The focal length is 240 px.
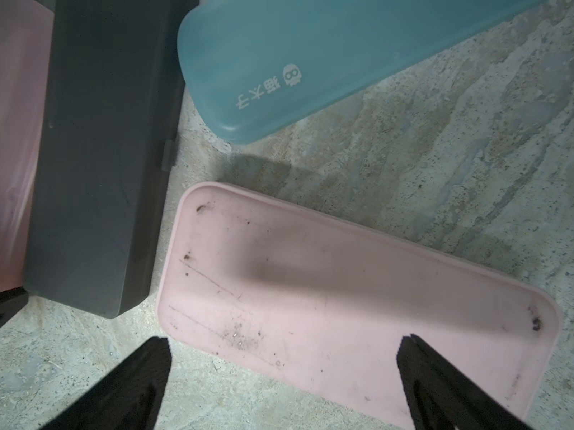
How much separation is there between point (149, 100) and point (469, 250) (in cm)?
20.2

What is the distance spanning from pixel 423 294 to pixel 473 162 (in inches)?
3.09

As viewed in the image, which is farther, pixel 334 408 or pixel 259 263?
pixel 334 408

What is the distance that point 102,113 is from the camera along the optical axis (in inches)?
5.29

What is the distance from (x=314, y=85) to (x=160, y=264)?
14.6 cm

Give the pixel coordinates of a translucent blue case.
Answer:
(301,55)

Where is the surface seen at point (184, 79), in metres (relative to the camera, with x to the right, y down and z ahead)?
(-0.065, -0.080, 0.149)

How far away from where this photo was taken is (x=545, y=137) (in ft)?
0.458

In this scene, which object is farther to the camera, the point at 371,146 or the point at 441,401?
the point at 371,146

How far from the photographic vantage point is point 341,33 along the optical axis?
0.128 meters

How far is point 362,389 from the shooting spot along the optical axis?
0.417 feet

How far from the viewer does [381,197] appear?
0.485ft

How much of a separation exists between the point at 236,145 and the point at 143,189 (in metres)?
0.061

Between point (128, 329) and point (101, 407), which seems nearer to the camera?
point (101, 407)

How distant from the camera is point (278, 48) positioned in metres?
0.131

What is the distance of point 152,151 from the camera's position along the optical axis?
0.138 meters

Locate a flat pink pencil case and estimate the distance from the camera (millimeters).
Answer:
(339, 297), 125 millimeters

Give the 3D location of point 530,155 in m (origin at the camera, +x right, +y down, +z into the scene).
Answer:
(0.135, -0.031, 0.141)

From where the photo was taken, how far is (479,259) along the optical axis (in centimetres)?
14.7
